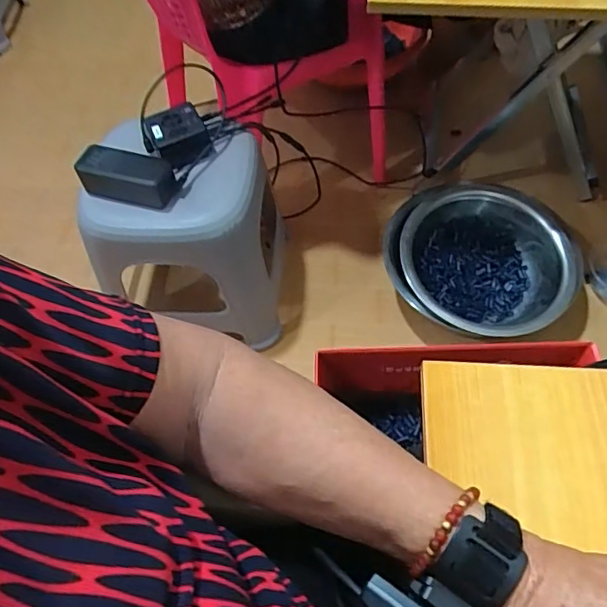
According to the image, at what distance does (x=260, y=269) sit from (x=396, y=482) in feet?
1.921

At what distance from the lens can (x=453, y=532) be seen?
0.277 meters

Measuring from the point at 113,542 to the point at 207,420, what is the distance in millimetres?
92

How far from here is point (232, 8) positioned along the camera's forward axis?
81.9cm

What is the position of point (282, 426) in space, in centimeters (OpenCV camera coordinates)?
(-1.2, 7.1, 30.9)

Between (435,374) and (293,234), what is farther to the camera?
(293,234)

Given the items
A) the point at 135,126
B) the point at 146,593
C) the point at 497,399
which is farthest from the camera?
the point at 135,126

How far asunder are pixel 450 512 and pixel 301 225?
0.946 meters

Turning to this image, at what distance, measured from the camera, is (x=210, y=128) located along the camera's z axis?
32.69 inches

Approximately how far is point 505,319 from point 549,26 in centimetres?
56.2

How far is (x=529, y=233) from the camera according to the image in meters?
1.019

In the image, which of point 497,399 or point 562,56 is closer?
point 497,399

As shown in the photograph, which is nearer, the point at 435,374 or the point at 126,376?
the point at 126,376

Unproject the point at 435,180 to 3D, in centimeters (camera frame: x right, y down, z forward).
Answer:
(27.5, -25.6, 112.3)

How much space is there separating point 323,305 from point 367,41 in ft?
1.718

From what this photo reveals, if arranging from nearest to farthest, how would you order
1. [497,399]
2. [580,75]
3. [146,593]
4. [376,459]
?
1. [146,593]
2. [376,459]
3. [497,399]
4. [580,75]

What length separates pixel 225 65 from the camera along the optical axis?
36.53 inches

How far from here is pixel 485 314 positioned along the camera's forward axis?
3.184ft

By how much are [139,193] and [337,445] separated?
0.566 m

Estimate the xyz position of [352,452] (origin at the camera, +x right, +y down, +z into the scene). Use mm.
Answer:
(28, 85, 306)

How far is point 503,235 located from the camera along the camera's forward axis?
103.4 centimetres

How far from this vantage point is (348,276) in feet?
3.494

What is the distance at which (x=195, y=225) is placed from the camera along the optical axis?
2.534ft
